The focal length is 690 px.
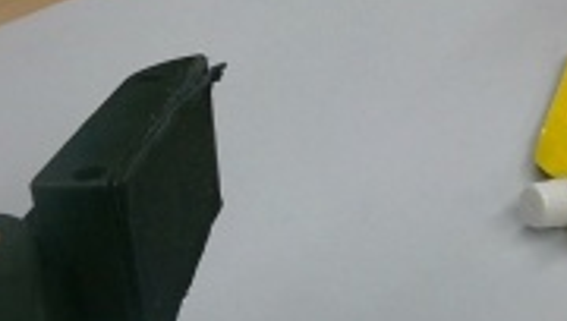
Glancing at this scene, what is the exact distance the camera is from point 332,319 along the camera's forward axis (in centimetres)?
27.2

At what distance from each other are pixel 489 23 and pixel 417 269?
0.624 feet

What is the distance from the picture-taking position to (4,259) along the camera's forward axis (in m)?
0.073

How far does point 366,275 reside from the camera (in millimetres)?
286

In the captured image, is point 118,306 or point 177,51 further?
point 177,51

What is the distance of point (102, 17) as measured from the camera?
1.363ft

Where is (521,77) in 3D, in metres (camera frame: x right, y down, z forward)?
(0.133, -0.047, 0.369)

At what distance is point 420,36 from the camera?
397mm

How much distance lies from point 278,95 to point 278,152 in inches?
1.61

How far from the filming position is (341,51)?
39.0 cm

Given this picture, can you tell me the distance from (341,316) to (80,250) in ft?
0.676

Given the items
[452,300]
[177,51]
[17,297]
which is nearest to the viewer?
[17,297]

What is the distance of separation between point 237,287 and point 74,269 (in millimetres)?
209

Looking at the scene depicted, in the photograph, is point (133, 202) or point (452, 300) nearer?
point (133, 202)

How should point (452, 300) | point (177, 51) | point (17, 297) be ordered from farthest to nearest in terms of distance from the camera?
1. point (177, 51)
2. point (452, 300)
3. point (17, 297)

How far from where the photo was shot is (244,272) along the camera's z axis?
0.290 metres

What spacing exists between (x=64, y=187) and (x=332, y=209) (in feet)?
0.786

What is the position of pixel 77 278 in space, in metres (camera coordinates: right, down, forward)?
(-0.022, 0.013, 0.080)

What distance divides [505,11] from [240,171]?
0.206 metres

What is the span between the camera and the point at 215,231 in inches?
12.00

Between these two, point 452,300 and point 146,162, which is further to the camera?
point 452,300

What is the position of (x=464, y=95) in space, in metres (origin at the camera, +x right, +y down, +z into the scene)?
(0.098, -0.035, 0.360)

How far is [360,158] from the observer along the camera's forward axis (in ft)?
1.086
